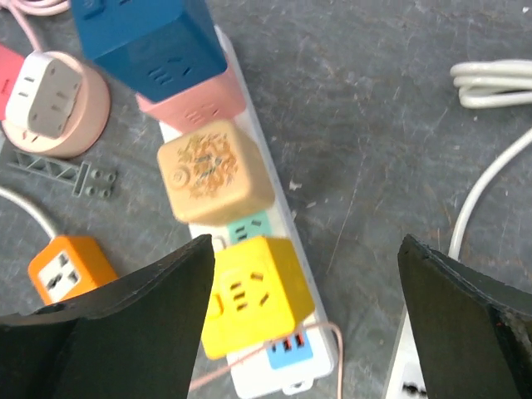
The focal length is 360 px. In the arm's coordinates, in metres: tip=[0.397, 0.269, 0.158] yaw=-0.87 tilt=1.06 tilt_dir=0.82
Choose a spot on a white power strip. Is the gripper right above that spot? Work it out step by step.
White power strip: at (258, 380)
Going straight down, the gripper lands at: (344, 249)
Gap right in the image ≈ -0.061 m
Gap up in the image ≈ -0.096 m
Image right, in the arm's axes = (cos(yaw), sin(yaw)) = (cos(-0.87), sin(-0.87)) = (0.645, -0.764)
Image up, in the arm's axes = (-sin(yaw), cos(yaw)) = (0.764, 0.645)
Move = gap right × image right + gap up × image up = -0.061 × (0.645, -0.764) + (-0.096) × (0.764, 0.645) = (-0.113, -0.015) m
Goal = tip + move = (0.397, 0.269) + (-0.113, -0.015) = (0.284, 0.254) m
Length of the move = √((-0.113)² + (-0.015)²) = 0.114 m
Lined up (within 0.02 m)? 0.114 ≥ 0.02, so no
